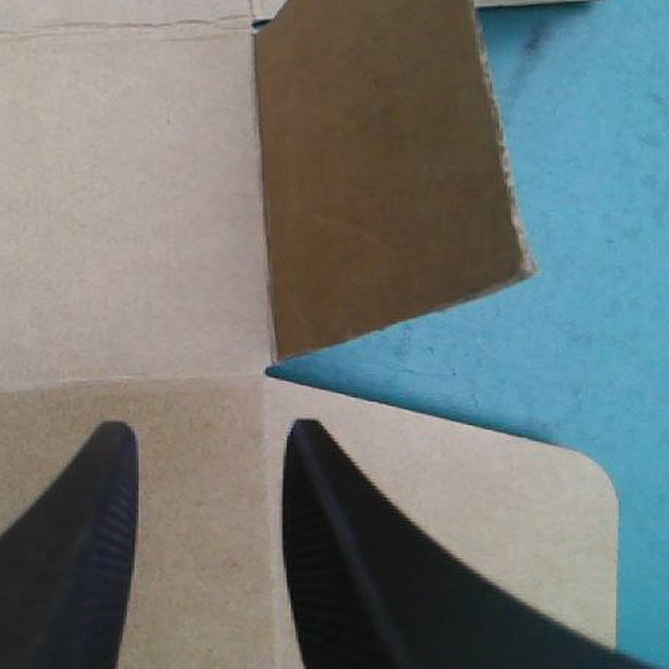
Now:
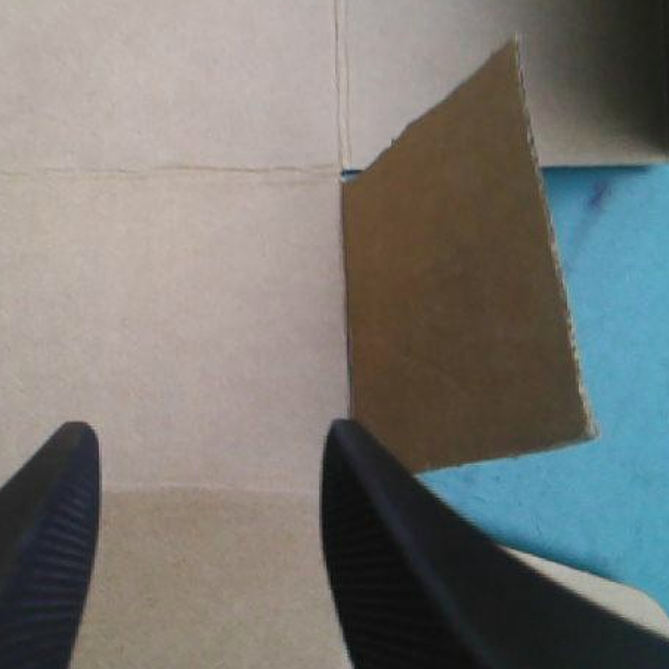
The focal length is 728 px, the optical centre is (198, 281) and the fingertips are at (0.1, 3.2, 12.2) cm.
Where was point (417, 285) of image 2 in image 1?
[334, 135]
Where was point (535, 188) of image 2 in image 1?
out of view
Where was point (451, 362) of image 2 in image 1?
[372, 215]
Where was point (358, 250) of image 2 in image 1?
[272, 107]
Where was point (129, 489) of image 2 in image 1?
[26, 388]
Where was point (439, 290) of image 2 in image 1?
[358, 136]
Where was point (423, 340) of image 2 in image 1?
[342, 196]
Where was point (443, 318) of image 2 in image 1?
[363, 167]
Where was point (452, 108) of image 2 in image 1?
out of view
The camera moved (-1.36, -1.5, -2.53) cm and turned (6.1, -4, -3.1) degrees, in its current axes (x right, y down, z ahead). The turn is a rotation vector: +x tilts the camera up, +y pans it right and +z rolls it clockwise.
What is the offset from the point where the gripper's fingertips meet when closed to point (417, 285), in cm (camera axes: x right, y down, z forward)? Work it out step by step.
In image 1: (334, 135)
Lens distortion: small
Without the rotation = (334, 135) rotated by (-6.1, 4, 3.1) degrees = (391, 221)
Parallax in y = 221 - 285 = -64 px
Pixels from centre = 221 - 281 = -60 px
Depth = (focal length * move down - pixels from centre * move ahead) / parallax = (728 * (-1.5) - (-60) * (-2.53)) / (-64) = (-1092 - 151.8) / (-64) = -1243.8 / (-64) = 19.4 cm
Right of the camera = (x - centre x) * depth / focal length = (417 - 198) * 19.4 / 728 = 5.8 cm
Down from the camera = (y - centre y) * depth / focal length = (285 - 281) * 19.4 / 728 = 0.1 cm
Offset = (right, down, depth) - fingertips = (5.8, 0.1, 19.4) - (0.1, 3.2, 12.2) = (5.7, -3.1, 7.2) cm
Between the fingers? no
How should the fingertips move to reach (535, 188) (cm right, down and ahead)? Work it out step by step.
In image 1: out of view, so can't triangulate
Depth by eye ~ 15.2 cm
Right of the camera = (x - centre x) * depth / focal length = (535 - 198) * 15.2 / 728 = 7.0 cm
Down from the camera = (y - centre y) * depth / focal length = (188 - 281) * 15.2 / 728 = -1.9 cm
Offset = (right, down, depth) - fingertips = (7.0, -1.9, 15.2) - (0.1, 3.2, 12.2) = (6.9, -5.1, 3.0) cm
Between the fingers? no
